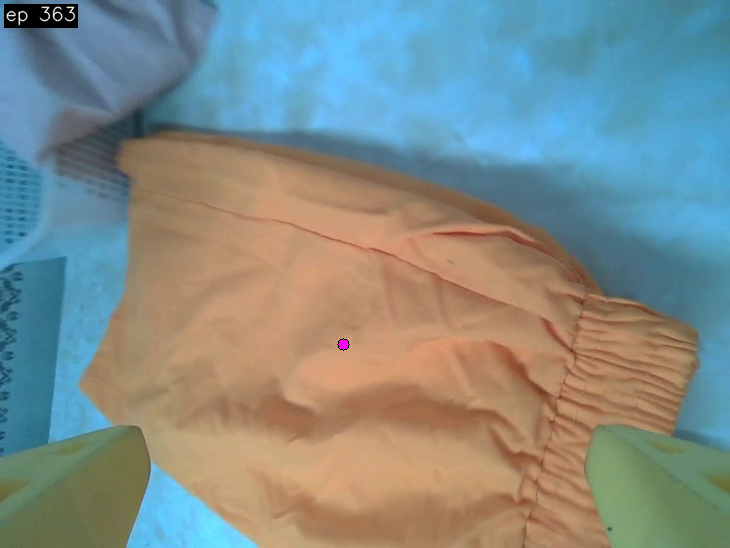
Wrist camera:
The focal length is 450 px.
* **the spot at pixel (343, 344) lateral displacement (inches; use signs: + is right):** -0.5
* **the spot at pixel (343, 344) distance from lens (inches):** 10.4
